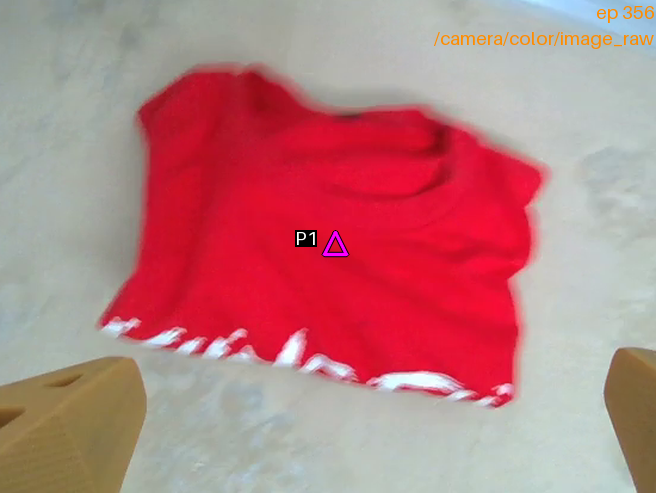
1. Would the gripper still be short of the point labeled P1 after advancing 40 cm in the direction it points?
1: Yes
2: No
2
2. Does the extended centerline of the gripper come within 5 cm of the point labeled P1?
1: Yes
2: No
2
